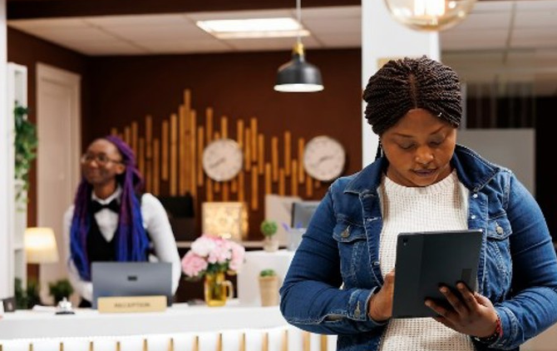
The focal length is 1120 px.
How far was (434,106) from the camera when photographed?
7.13 ft

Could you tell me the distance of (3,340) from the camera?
448cm

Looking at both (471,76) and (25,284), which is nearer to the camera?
(25,284)

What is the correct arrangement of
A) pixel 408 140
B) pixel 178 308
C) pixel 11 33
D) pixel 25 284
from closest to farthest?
pixel 408 140 < pixel 178 308 < pixel 25 284 < pixel 11 33

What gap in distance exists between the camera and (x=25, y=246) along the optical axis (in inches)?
303

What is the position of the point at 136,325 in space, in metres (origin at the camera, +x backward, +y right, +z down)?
(-4.59, -0.59, 0.62)

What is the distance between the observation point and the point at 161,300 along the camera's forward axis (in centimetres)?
467

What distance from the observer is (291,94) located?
1086 centimetres

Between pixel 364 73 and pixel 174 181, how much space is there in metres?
5.14

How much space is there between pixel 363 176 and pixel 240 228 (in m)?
8.15

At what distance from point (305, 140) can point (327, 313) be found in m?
8.53

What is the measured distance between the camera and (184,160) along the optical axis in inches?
429

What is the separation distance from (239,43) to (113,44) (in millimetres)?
1159

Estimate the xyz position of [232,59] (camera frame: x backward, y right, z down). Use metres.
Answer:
(-10.87, -0.45, -1.12)

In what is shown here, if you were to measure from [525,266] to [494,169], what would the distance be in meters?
0.22

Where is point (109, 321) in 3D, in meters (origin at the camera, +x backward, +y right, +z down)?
(-4.55, -0.70, 0.60)

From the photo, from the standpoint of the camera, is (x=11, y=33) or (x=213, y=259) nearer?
(x=213, y=259)

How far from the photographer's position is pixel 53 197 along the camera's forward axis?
10075mm

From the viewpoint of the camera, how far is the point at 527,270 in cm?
232

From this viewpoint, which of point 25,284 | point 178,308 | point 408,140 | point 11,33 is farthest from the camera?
point 11,33

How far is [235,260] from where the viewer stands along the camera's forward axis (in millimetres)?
4957

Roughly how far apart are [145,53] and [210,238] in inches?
246

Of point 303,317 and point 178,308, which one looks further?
point 178,308
